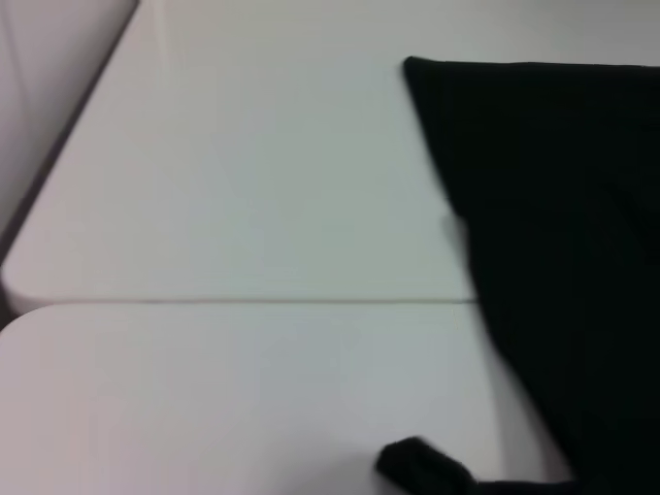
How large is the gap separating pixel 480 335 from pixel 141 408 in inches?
6.53

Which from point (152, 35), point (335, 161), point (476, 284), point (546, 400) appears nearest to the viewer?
point (546, 400)

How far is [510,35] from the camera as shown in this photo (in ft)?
2.014

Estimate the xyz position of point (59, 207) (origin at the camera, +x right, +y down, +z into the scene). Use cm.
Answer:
(-15.8, -2.6, 37.9)

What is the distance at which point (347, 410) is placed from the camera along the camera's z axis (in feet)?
0.920

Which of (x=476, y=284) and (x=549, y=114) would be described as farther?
(x=549, y=114)

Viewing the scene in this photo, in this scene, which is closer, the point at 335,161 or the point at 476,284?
the point at 476,284

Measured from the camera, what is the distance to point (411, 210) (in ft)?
1.294

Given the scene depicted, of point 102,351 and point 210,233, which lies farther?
point 210,233

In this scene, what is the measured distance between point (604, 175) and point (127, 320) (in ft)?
1.047

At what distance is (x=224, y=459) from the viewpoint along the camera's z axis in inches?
10.23

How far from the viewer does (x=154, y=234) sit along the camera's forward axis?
0.364 m

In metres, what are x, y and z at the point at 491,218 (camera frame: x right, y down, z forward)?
(0.104, -0.020, 0.390)

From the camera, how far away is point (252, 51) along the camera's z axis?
56.1cm

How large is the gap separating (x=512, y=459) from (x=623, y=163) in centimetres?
26.0

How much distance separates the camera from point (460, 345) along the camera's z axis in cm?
31.3

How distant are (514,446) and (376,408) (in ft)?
0.197

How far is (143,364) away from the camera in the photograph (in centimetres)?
29.4

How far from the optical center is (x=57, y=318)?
0.312m

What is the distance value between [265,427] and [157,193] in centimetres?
18.4

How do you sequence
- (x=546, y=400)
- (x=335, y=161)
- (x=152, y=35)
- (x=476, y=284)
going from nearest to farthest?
(x=546, y=400) → (x=476, y=284) → (x=335, y=161) → (x=152, y=35)

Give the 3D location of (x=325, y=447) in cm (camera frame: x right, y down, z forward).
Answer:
(0.1, 8.3, 26.6)

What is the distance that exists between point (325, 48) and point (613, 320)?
1.177ft
